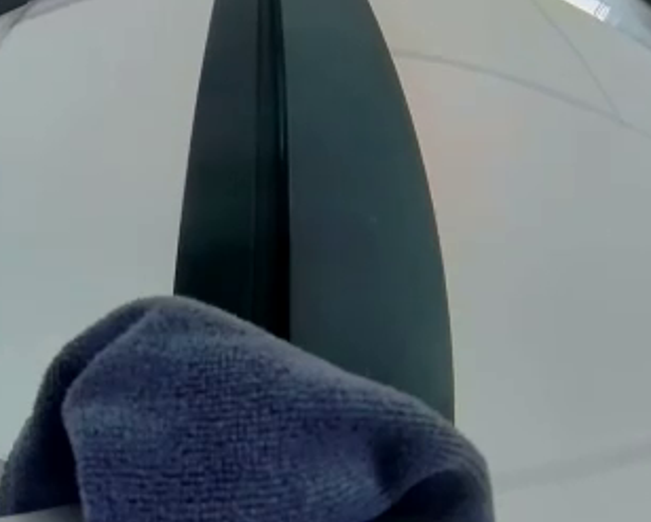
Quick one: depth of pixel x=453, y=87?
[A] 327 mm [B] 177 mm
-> A
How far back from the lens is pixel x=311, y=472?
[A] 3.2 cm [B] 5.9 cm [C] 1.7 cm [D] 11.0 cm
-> B
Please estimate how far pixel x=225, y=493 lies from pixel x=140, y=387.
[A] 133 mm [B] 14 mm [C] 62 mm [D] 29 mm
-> D
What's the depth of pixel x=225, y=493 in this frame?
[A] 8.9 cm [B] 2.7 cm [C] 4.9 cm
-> C
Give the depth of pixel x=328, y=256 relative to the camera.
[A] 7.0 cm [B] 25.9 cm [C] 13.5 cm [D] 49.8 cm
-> C
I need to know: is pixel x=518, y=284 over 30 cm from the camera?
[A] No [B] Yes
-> A
